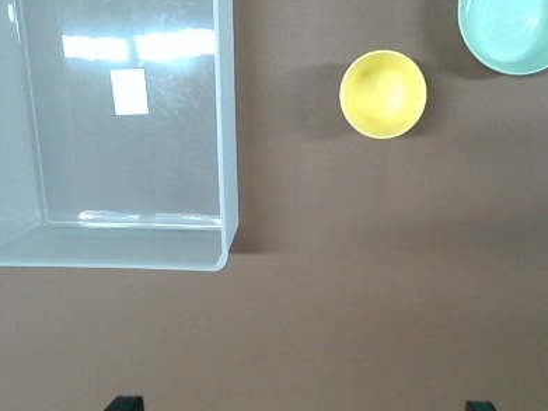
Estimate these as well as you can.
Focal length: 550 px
Estimate the distance that separates point (17, 255) and point (475, 14). Give it in inches. Round it. Spell it out. -> Twenty inches
Quick one: point (23, 272) or point (17, 255), which is farther out from the camera? -> Point (23, 272)
Does the gap between the lens and point (271, 243) exceed 48 inches? -> No
How far is point (475, 14) from where the picture was taken? Give it in inches. Round it. Spell it out. -> Twenty-one inches
